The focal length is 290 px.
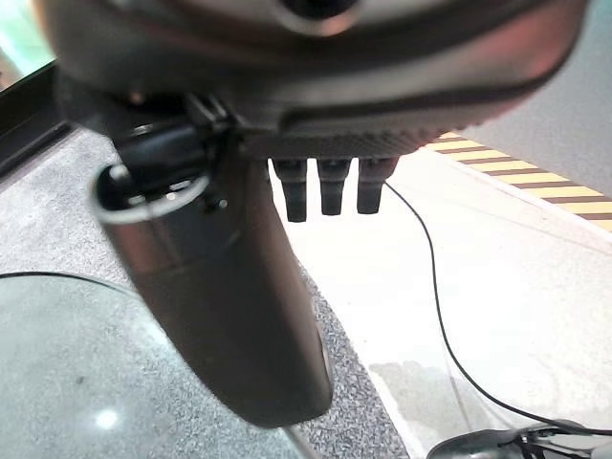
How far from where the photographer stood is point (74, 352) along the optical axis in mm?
438

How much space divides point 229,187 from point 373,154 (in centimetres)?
3.5

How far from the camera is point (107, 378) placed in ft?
1.301

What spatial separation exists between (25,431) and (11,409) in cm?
5.4

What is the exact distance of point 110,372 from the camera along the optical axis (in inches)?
15.79

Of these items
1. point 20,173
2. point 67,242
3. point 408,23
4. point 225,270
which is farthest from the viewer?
point 20,173

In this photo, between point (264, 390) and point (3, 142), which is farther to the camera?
point (3, 142)

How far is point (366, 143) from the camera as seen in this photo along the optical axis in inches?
2.44

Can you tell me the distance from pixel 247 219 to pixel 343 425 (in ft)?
1.025

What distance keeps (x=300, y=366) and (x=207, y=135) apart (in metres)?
0.064

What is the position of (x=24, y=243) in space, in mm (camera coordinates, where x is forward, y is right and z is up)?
(658, -645, -10)

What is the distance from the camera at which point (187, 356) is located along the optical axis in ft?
0.221

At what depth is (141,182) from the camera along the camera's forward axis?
0.054 meters

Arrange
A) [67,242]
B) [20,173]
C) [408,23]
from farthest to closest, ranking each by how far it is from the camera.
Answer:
[20,173]
[67,242]
[408,23]

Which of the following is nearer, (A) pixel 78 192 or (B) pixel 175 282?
(B) pixel 175 282

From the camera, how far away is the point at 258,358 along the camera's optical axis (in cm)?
7.2

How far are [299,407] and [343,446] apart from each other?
256 millimetres

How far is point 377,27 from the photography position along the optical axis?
0.040 m

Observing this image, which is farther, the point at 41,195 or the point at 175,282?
the point at 41,195

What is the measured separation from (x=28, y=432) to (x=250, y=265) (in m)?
0.532

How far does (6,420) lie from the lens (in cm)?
38.7

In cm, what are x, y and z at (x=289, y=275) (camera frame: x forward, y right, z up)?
(7.5, -0.4, -1.0)

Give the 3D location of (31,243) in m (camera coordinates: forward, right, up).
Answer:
(0.651, -0.623, -0.010)
